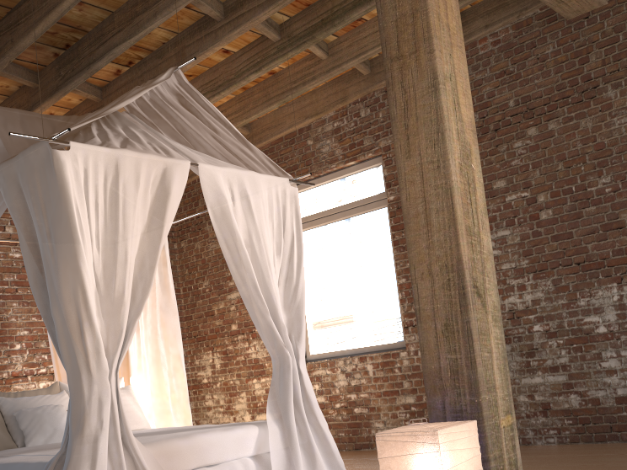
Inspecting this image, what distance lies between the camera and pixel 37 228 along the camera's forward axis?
3.92 metres

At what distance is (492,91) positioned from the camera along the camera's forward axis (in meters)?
6.15

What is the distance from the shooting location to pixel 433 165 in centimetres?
337

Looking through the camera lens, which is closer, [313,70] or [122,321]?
[122,321]

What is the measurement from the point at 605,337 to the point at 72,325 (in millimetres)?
3751

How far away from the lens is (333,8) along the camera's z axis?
5.70 m

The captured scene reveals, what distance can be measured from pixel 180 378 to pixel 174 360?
152 millimetres

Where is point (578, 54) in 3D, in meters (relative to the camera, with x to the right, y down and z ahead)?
(1.98, -1.34, 5.69)

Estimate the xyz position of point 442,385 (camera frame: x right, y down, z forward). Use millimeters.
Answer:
(578, 668, 3249)

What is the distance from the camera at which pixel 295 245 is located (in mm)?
4967

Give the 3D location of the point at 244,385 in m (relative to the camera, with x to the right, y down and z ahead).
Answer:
(-0.73, 1.61, 7.87)

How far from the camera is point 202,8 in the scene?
5.43 meters

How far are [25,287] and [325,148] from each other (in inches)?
126

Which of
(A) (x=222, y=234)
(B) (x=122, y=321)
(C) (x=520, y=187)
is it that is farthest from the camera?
(C) (x=520, y=187)

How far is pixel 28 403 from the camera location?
5440mm

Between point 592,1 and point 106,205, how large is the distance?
365 centimetres

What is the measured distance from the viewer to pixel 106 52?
5564mm

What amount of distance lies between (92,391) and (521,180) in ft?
12.3

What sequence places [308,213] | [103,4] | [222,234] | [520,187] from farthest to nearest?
[308,213], [520,187], [103,4], [222,234]

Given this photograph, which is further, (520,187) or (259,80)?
(259,80)

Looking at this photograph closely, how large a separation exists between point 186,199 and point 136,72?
2.55 m

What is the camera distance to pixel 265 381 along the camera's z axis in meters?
7.67

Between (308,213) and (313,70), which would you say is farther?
(308,213)
